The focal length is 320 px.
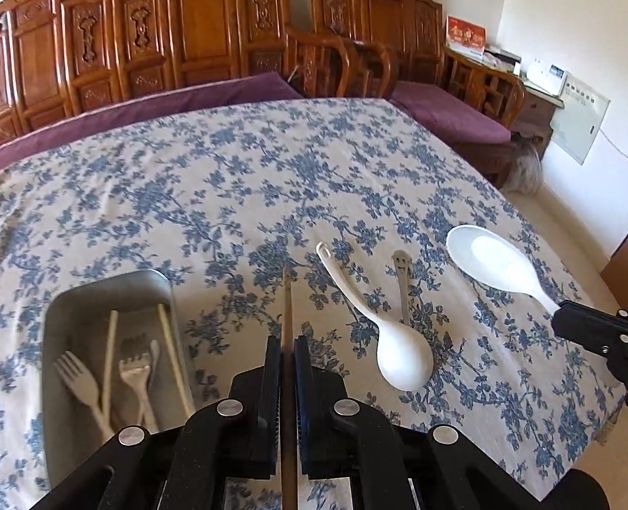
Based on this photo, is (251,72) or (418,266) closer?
(418,266)

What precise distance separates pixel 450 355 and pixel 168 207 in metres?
0.372

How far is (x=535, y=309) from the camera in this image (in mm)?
322

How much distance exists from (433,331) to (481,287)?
101mm

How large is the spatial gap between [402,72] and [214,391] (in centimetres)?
156.1

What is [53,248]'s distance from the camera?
304 millimetres

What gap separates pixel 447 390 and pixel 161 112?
3.364 feet

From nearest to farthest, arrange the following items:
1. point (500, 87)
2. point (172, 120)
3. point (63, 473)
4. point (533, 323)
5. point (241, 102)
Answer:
point (63, 473) → point (533, 323) → point (172, 120) → point (241, 102) → point (500, 87)

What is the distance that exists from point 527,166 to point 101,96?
2.098m

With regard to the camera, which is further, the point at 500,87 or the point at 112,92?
the point at 500,87

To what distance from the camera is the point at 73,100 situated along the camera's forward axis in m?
0.882

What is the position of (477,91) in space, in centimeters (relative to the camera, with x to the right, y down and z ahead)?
(76.0, -74.8, 117.0)

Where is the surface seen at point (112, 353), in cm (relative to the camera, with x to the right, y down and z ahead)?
(-17.0, 8.3, 21.9)

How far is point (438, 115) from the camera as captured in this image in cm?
95.1

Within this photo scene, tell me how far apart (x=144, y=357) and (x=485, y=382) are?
0.310 m

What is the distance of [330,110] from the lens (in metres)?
0.642

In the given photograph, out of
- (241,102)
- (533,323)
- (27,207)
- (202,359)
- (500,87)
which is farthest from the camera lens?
(500,87)

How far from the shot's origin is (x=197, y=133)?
525mm

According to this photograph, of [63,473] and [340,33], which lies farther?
[340,33]

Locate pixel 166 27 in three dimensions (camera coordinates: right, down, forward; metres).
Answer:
(-0.540, -0.889, 0.891)

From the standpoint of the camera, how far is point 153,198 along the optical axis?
38.8cm

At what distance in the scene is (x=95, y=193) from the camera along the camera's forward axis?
0.390m

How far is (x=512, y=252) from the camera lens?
15.5 centimetres
